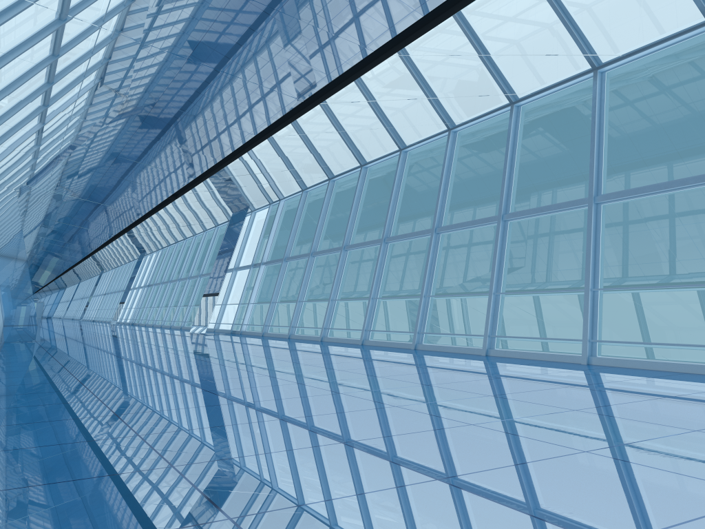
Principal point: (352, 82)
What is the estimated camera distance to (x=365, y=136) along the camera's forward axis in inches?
470

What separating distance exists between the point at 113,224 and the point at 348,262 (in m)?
20.1

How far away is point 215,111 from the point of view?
30.7ft

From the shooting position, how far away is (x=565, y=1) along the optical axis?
20.6ft

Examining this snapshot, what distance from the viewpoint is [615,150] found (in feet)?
175

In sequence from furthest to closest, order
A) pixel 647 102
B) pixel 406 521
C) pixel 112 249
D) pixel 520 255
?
pixel 647 102 > pixel 520 255 > pixel 112 249 > pixel 406 521

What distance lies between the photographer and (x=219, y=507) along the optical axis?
95.1 inches

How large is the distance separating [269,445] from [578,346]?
49.3 m

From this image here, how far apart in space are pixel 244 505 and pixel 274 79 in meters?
5.84

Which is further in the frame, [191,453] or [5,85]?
[5,85]

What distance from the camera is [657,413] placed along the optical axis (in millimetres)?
4261

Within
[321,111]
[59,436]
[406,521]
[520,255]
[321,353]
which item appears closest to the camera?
[406,521]

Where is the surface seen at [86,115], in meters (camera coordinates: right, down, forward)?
(-4.79, 0.59, 10.48)

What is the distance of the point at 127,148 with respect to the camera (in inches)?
471

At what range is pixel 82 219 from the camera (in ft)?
68.1

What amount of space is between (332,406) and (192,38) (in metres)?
4.43

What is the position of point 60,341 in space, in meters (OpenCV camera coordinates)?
(-8.14, 7.23, 16.27)

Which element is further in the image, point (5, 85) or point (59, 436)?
point (5, 85)

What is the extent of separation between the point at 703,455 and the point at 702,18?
21.2 ft

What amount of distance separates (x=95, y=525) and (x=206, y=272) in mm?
46189

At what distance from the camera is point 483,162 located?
159 ft

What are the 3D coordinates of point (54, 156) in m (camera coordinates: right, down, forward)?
(-6.90, 1.71, 13.47)

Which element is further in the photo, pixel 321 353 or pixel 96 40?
pixel 321 353
